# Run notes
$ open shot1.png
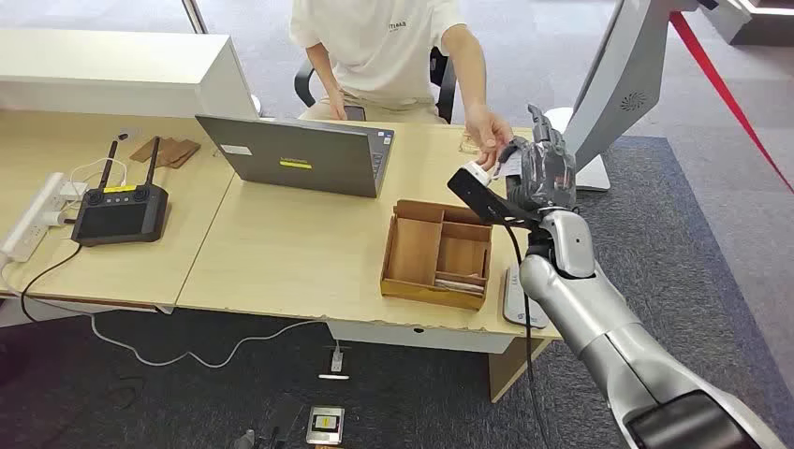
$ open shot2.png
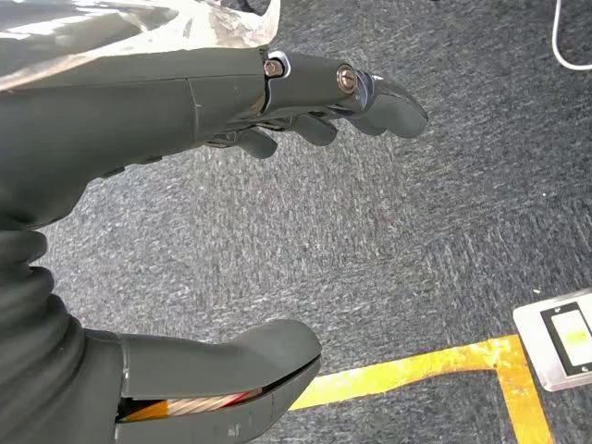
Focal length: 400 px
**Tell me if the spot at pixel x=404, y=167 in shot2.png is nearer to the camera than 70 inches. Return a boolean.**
true

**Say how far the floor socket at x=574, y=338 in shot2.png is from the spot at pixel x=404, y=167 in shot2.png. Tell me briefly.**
14.7 inches

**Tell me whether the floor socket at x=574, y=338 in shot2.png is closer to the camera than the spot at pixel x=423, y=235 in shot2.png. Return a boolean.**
true

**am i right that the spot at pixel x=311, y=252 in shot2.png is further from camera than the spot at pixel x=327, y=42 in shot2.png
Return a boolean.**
false

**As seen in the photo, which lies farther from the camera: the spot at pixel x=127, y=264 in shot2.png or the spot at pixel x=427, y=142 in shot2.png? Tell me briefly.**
The spot at pixel x=127, y=264 in shot2.png, I'd say.

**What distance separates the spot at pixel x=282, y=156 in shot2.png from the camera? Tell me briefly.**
The spot at pixel x=282, y=156 in shot2.png sits about 33.3 inches away.

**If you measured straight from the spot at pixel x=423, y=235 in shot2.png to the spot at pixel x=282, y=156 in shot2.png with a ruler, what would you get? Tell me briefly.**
Approximately 13.6 inches.

